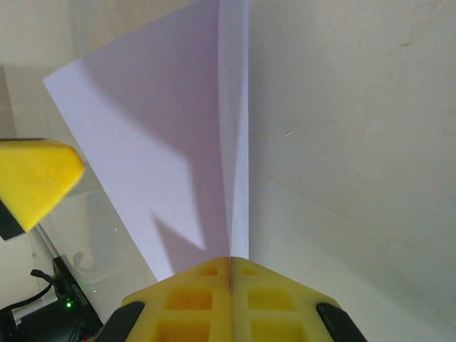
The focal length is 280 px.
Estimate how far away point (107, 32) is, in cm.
17.8
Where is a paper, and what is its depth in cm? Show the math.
Location: (152, 106)
Endpoints: (139, 29), (247, 243)
Size in the image = sqrt((247 - 139)**2 + (243 - 29)**2) = 240 px
Physical size ~ 12.6 cm
Distance = focal length * physical size / size in the image = 280 * 12.6 / 240 = 14.7 cm
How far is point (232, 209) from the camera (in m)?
0.126
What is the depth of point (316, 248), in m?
0.103
